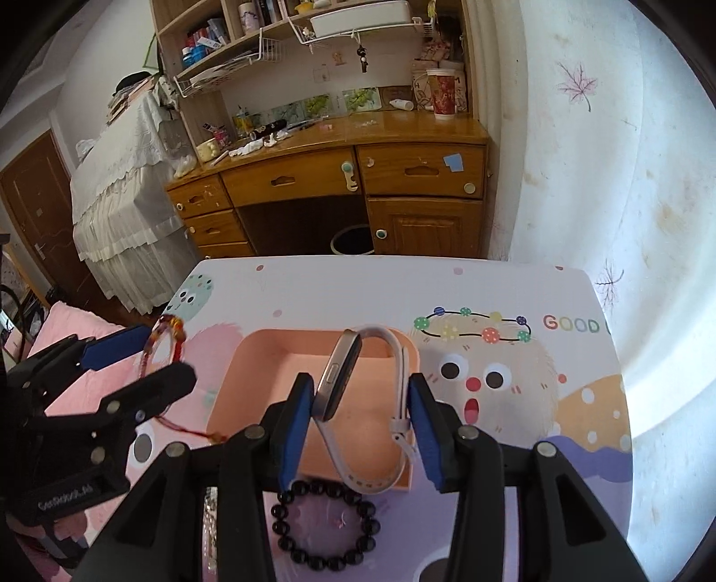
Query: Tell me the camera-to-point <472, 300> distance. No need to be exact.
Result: Approximately 30 centimeters.
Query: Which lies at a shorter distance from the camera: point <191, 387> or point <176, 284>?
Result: Point <191, 387>.
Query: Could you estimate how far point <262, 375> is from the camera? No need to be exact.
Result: Approximately 27 centimeters.
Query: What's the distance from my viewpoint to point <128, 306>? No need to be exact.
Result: Approximately 146 centimeters.
